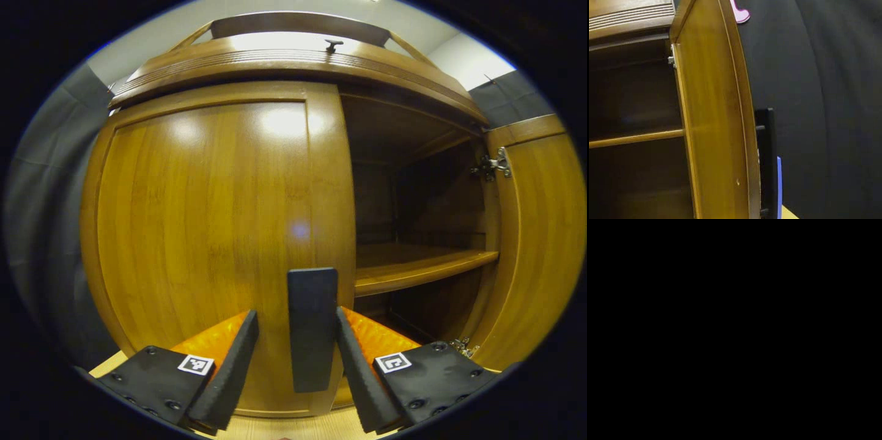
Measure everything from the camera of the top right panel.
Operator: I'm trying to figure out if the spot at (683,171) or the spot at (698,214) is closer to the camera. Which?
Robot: spot at (698,214)
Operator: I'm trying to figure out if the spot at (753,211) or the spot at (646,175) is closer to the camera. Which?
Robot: spot at (753,211)
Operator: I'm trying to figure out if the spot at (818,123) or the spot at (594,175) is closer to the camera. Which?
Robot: spot at (594,175)
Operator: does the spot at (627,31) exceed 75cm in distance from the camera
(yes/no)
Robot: No
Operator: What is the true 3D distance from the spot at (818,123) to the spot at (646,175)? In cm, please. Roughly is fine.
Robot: 79
